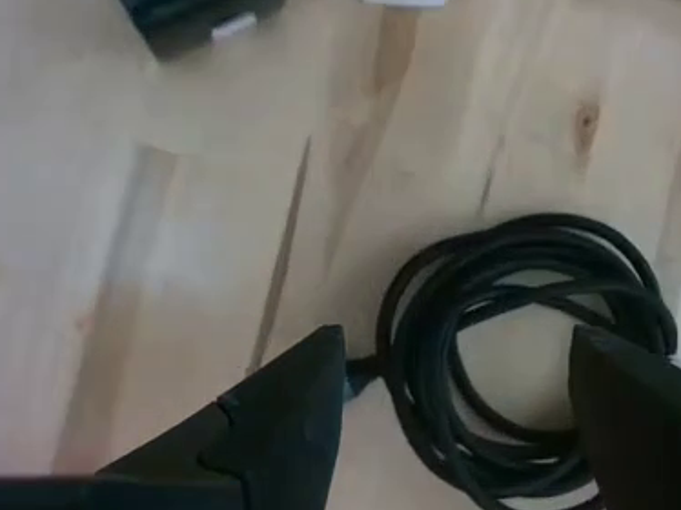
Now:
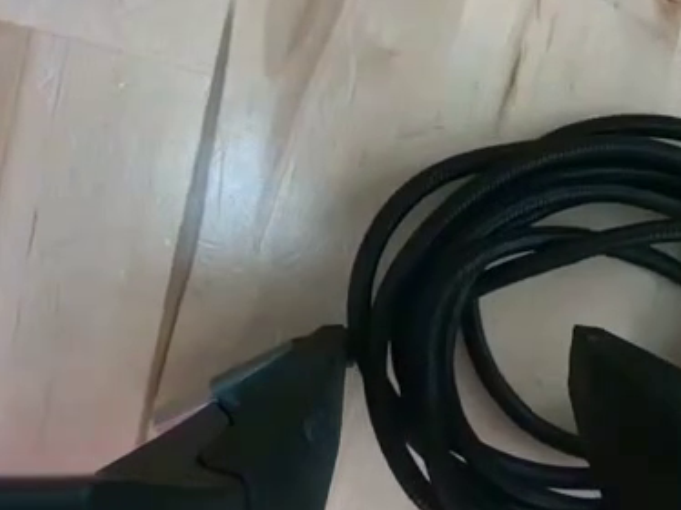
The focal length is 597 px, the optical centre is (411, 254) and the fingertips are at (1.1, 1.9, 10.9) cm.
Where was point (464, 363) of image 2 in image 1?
[449, 380]
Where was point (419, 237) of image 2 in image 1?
[422, 293]
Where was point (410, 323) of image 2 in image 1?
[416, 350]
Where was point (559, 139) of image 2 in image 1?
[511, 228]
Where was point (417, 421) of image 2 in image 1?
[430, 421]
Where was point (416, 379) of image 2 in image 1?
[422, 388]
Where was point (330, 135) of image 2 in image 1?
[369, 225]
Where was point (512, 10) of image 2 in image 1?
[485, 149]
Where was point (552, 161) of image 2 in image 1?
[507, 242]
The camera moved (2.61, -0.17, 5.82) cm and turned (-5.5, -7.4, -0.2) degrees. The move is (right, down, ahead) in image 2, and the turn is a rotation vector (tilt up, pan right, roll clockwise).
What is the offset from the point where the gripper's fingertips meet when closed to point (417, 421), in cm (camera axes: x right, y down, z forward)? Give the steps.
Same point in image 1: (430, 421)
Lens distortion: small
With the camera's turn undone = (430, 421) rotated by (5.5, 7.4, 0.2) degrees = (506, 362)
Disparity in x = 506 - 417 = 89 px
Pixels from centre = 506 - 411 = 95 px
Depth = (focal length * move right - pixels from centre * move ahead) / disparity = (597 * 2.61 - 95 * 5.82) / 89 = (1558.17 - 552.9) / 89 = 1005.27 / 89 = 11.3 cm
Right of the camera = (x - centre x) * depth / focal length = (417 - 411) * 11.3 / 597 = 0.1 cm
Down from the camera = (y - centre y) * depth / focal length = (421 - 254) * 11.3 / 597 = 3.2 cm
From the fingertips = (right, down, depth) - fingertips = (0.1, 3.2, 11.3) - (1.1, 1.9, 10.9) = (-1.0, 1.3, 0.4) cm
Would closing now pinch that exact spot? maybe
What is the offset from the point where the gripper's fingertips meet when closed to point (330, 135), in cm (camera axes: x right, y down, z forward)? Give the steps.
Same point in image 1: (369, 225)
Lens distortion: small
With the camera's turn undone = (369, 225) rotated by (5.5, 7.4, 0.2) degrees = (446, 167)
Disparity in x = 446 - 330 = 116 px
Pixels from centre = 446 - 411 = 35 px
Depth = (focal length * move right - pixels from centre * move ahead) / disparity = (597 * 2.61 - 35 * 5.82) / 116 = (1558.17 - 203.7) / 116 = 1354.47 / 116 = 11.7 cm
Right of the camera = (x - centre x) * depth / focal length = (330 - 411) * 11.7 / 597 = -1.6 cm
Down from the camera = (y - centre y) * depth / focal length = (135 - 254) * 11.7 / 597 = -2.3 cm
From the fingertips = (right, down, depth) - fingertips = (-1.6, -2.3, 11.7) - (1.1, 1.9, 10.9) = (-2.7, -4.2, 0.8) cm
Would closing now pinch that exact spot? no
